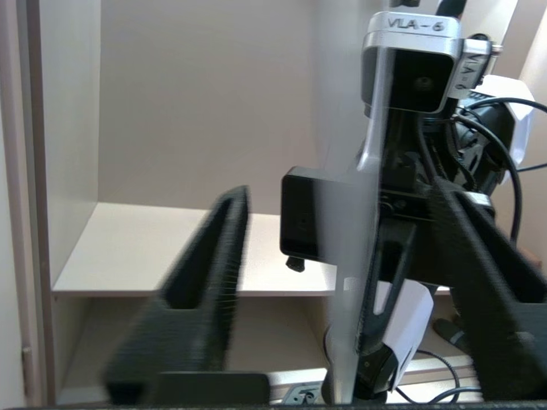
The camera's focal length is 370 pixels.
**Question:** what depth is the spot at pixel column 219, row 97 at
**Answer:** 106.3 centimetres

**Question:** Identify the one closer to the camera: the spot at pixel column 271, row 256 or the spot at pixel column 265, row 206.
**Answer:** The spot at pixel column 271, row 256

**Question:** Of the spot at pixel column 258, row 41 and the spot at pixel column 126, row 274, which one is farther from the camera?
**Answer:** The spot at pixel column 258, row 41

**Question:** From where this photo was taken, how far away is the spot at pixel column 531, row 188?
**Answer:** 104.9 centimetres

